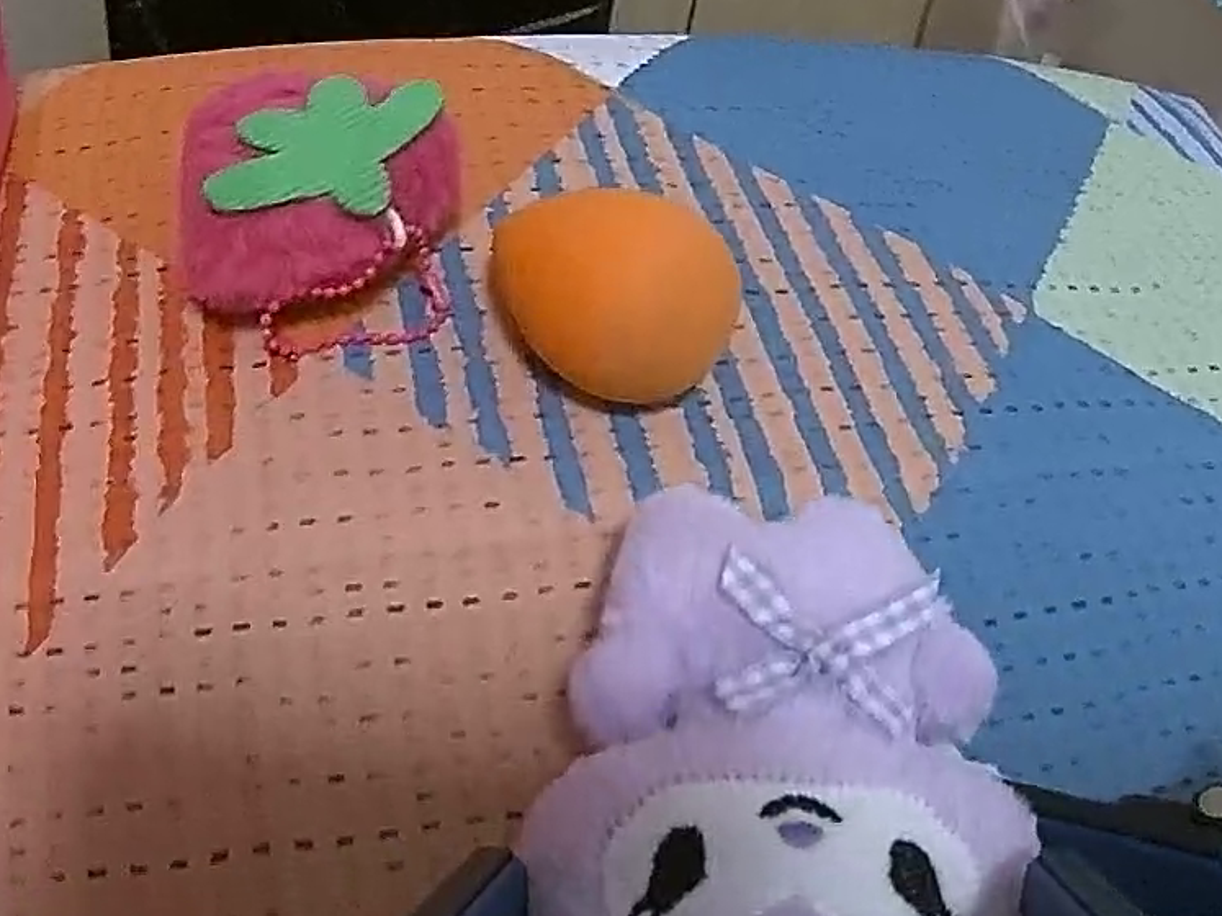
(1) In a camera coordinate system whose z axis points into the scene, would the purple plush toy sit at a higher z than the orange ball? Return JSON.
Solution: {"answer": "no"}
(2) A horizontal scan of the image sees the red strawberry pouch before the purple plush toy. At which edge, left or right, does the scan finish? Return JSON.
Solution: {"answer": "right"}
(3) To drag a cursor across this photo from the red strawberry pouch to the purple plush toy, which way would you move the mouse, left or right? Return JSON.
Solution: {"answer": "right"}
